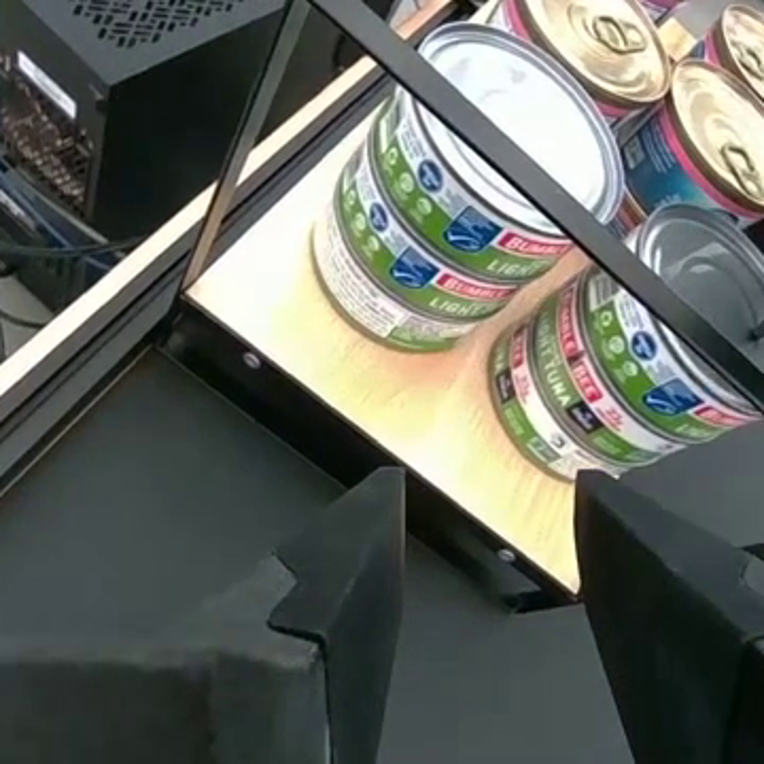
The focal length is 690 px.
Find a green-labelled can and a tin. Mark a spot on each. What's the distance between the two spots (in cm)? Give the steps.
Green-labelled can: pixel (440, 289), depth ≈ 24.6 cm
Tin: pixel (709, 158), depth ≈ 30.7 cm
Gap in the image plane ≈ 14.0 cm
Depth gap = 30.7 - 24.6 = 6.1 cm
Straight-line distance = sqrt(gap in the image plane^2 + depth gap^2) = sqrt(14.0^2 + 6.1^2) = 15.3 cm
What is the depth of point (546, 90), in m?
0.249
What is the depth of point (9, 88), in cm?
73.1
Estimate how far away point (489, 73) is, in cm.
23.4
